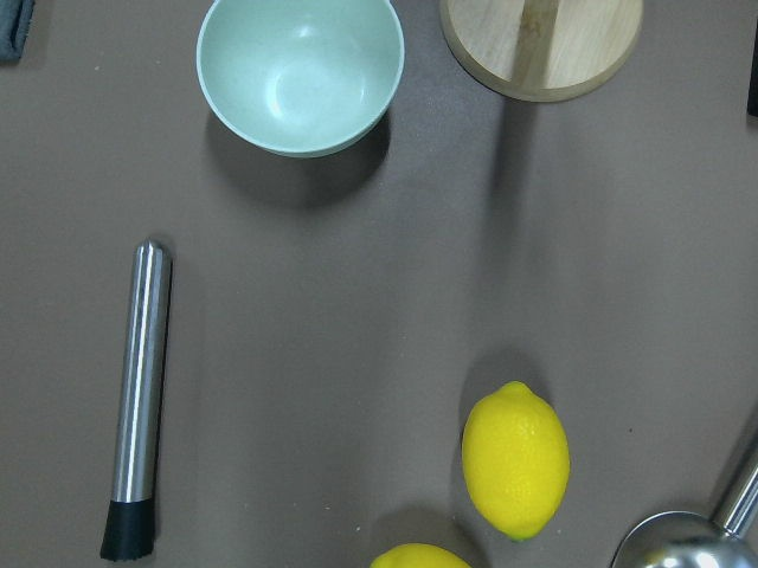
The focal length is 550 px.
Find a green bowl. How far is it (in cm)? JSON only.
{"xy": [299, 76], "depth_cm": 40.2}
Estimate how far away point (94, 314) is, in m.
0.388
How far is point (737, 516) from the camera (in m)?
0.347
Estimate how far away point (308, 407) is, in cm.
37.7
